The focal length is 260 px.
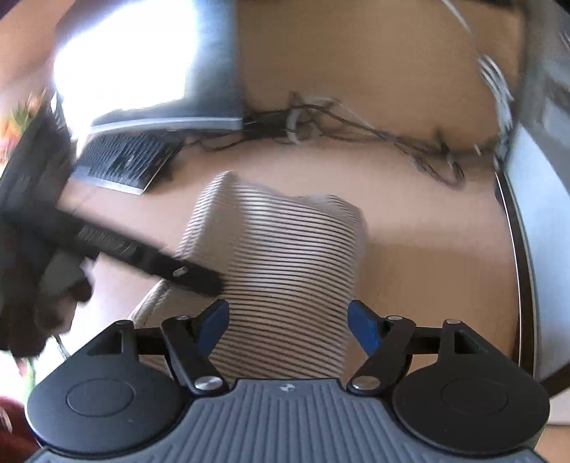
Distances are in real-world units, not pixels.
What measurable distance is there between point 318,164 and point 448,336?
0.390m

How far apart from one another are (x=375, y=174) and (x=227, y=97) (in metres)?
0.247

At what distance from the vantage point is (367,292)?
0.251 metres

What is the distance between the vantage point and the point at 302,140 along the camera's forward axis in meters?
0.487

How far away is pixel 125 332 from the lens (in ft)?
0.250

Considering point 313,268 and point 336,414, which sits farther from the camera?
point 313,268

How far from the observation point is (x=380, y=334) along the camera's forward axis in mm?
91

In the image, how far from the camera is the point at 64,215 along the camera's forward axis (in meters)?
0.132

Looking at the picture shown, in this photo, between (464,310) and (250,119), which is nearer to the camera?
(464,310)

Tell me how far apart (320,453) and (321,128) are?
52.9 centimetres

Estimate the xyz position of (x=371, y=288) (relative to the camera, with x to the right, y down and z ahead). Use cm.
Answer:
(8.5, 5.6, 25.3)

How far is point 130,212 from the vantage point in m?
0.404

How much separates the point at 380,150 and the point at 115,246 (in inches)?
17.28

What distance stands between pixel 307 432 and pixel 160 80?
494 millimetres

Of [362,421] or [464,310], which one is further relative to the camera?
[464,310]

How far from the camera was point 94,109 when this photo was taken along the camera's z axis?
49.8 centimetres

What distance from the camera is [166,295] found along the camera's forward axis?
0.176 metres

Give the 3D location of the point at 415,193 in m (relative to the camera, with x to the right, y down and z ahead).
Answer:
(0.186, -0.055, 0.355)

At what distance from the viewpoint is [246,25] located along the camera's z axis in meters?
0.429

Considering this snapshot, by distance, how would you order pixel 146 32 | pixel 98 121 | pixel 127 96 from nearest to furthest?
pixel 146 32 → pixel 127 96 → pixel 98 121

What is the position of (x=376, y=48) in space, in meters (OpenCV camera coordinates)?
(0.153, -0.314, 0.365)

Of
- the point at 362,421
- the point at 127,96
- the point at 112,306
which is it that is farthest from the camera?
the point at 127,96

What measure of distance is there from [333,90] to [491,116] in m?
0.295
